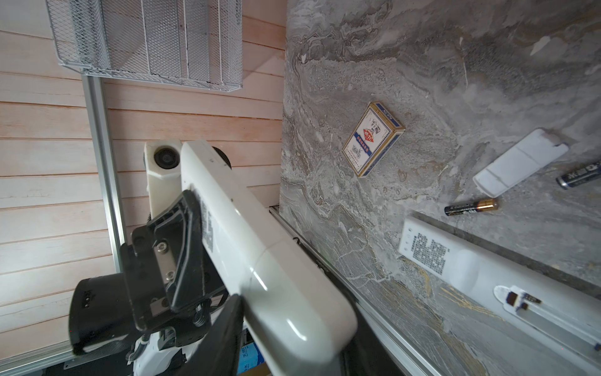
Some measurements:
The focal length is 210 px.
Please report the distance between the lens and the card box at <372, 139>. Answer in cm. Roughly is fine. Approximately 30 centimetres
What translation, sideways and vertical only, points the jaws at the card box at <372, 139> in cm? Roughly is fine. 13 centimetres right, then 1 centimetre up
